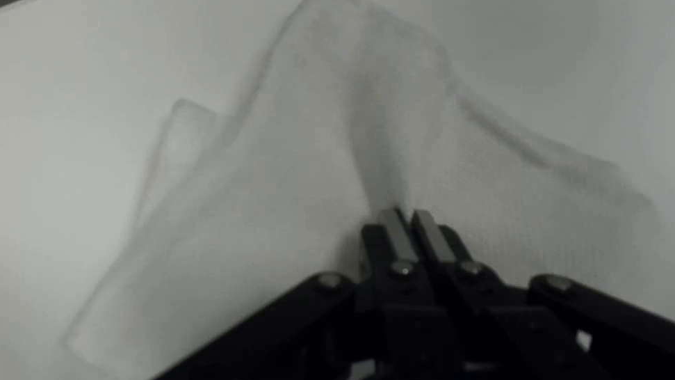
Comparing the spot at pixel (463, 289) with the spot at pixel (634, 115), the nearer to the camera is the spot at pixel (463, 289).
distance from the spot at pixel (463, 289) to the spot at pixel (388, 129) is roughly 6.9 cm
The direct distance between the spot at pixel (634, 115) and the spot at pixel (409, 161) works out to 8.8 cm.
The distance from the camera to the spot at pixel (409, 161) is 17.2 cm.
